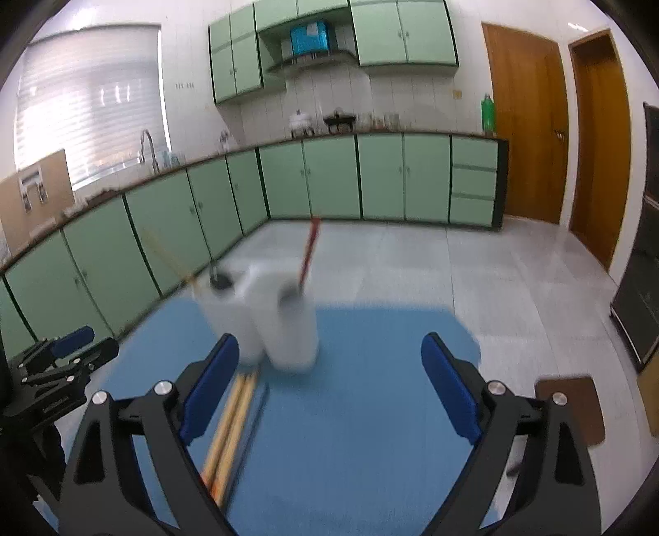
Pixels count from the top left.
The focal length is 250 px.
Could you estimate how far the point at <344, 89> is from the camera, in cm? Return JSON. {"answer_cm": 202.0}
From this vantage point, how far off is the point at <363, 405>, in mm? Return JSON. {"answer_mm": 260}
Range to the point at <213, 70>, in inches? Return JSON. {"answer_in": 72.4}
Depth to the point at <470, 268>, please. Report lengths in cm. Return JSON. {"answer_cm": 138.7}
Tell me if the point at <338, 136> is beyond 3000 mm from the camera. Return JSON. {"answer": false}
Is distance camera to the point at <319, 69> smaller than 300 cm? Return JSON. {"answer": true}
